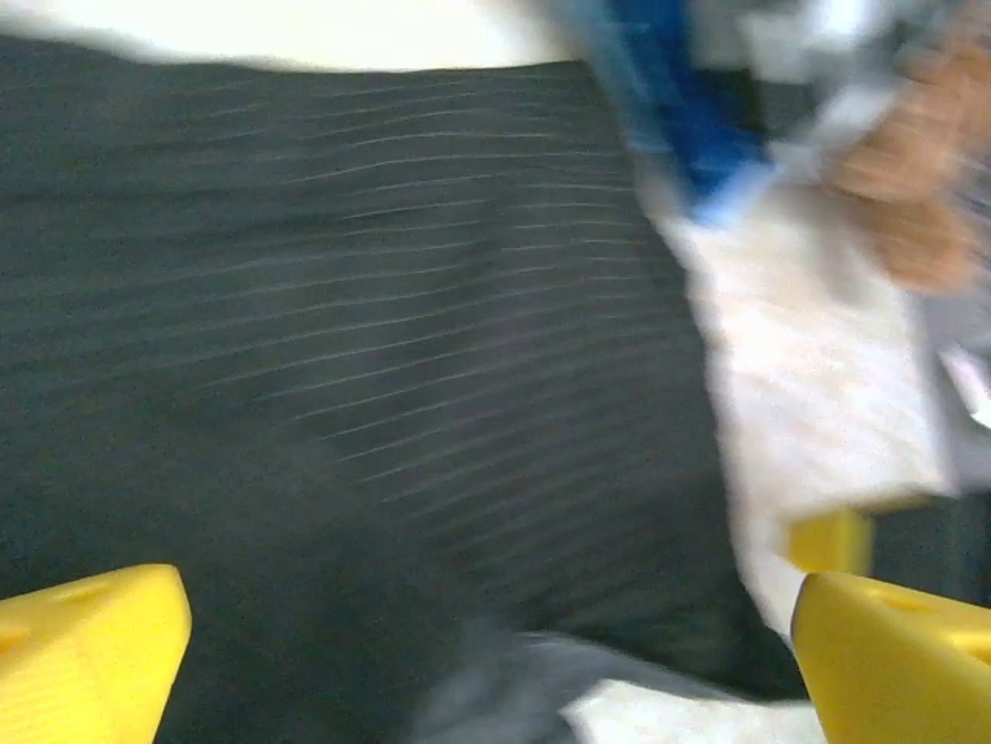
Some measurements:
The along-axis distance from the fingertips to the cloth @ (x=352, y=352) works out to 0.193 m.
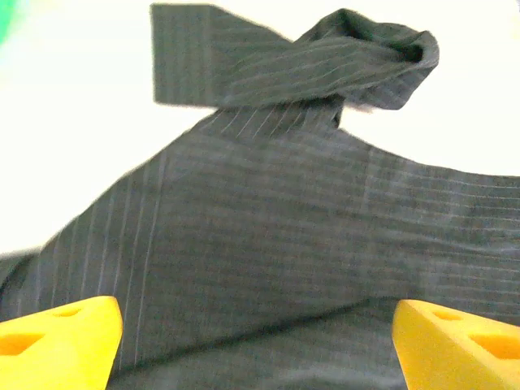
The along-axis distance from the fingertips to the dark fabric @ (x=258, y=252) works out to 0.168 m.
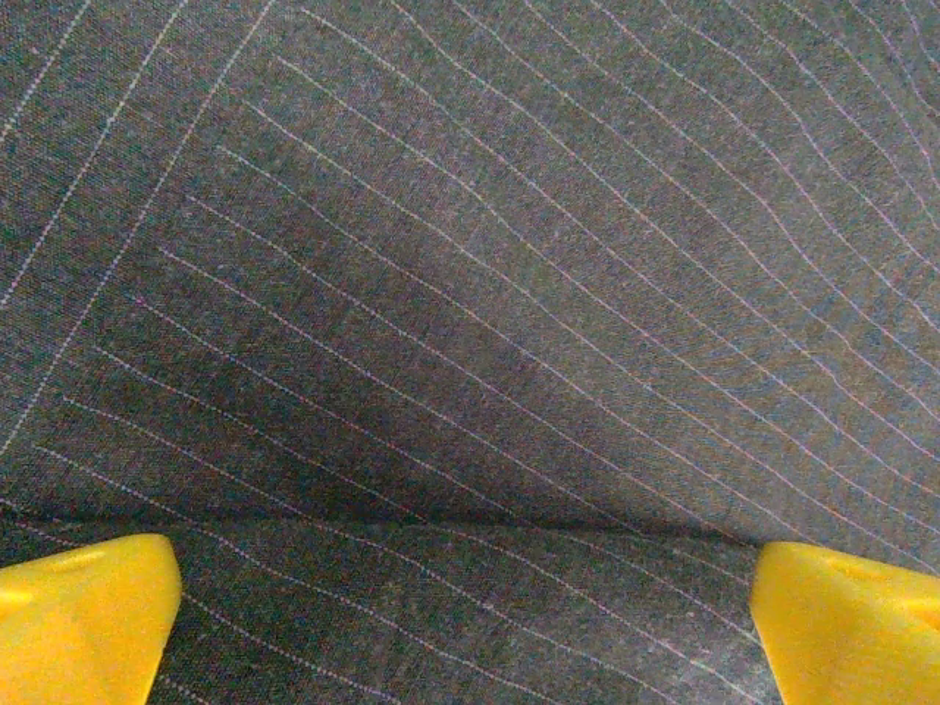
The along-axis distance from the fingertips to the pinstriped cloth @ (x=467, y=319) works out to 0.056 m.
